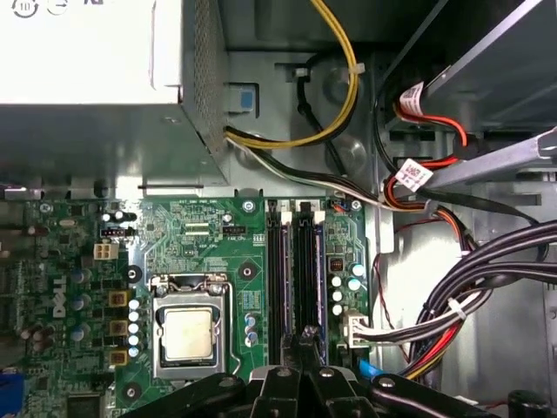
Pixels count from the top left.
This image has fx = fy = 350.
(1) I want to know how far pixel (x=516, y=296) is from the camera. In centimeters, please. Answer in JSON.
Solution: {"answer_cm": 25.8}
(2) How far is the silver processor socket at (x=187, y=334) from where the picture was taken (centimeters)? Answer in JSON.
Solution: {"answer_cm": 21.8}
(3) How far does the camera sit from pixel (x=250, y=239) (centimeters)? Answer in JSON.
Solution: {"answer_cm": 23.1}
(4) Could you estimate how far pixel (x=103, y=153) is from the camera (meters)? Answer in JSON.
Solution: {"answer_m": 0.145}
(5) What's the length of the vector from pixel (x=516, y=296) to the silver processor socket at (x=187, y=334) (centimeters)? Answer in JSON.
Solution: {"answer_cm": 24.2}
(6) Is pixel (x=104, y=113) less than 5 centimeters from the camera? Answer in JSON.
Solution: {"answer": false}
